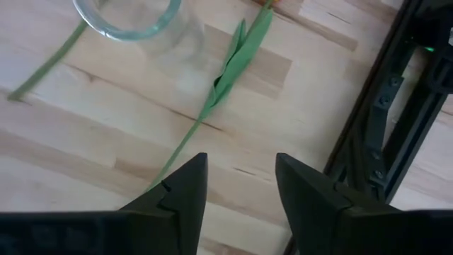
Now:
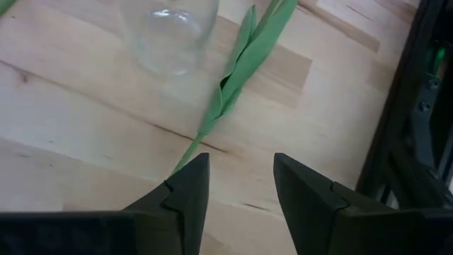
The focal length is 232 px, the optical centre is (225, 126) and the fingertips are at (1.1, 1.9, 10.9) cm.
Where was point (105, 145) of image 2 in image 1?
[138, 122]
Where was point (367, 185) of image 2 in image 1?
[334, 162]
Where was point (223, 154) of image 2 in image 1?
[219, 131]
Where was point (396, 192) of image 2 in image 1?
[348, 167]
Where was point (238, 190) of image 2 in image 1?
[230, 158]
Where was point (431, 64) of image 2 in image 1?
[397, 64]
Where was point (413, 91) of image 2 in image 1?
[376, 88]
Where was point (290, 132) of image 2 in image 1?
[273, 118]
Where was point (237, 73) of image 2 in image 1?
[227, 74]
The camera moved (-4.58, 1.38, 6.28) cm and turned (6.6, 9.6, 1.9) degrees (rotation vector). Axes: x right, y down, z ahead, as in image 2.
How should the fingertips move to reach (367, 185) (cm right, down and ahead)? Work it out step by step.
Same point in image 1: (334, 162)
Lens distortion: small
Without the rotation = (334, 162) rotated by (-6.6, -9.6, -1.9) degrees = (293, 184)
Parallax in x = 293 − 367 = -74 px
Pixels from centre = 293 − 225 = 68 px
Depth = (focal length × move right − pixels from centre × move ahead) / parallax = (232 × (-4.58) − 68 × 6.28) / (-74) = (-1062.56 − 427.04) / (-74) = -1489.6 / (-74) = 20.1 cm
Right of the camera ≈ 12.5 cm
Down from the camera ≈ 5.2 cm
From the fingertips = (right, down, depth) − fingertips = (12.5, 5.2, 20.1) − (1.1, 1.9, 10.9) = (11.4, 3.3, 9.2) cm
Between the fingers? no
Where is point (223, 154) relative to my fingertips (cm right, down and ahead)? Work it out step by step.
Same point in image 1: (219, 131)
Lens distortion: small
Without the rotation = (219, 131) rotated by (-6.6, -9.6, -1.9) degrees = (180, 159)
Parallax in x = 180 − 223 = -43 px
Pixels from centre = 180 − 225 = -45 px
Depth = (focal length × move right − pixels from centre × move ahead) / parallax = (232 × (-4.58) − (-45) × 6.28) / (-43) = (-1062.56 − (-282.6)) / (-43) = -779.96 / (-43) = 18.1 cm
Right of the camera = (x − centre x) × depth / focal length = (223 − 225) × 18.1 / 232 = -0.2 cm
Down from the camera = (y − centre y) × depth / focal length = (154 − 126) × 18.1 / 232 = 2.2 cm
From the fingertips = (right, down, depth) − fingertips = (-0.2, 2.2, 18.1) − (1.1, 1.9, 10.9) = (-1.3, 0.3, 7.2) cm
Between the fingers? no
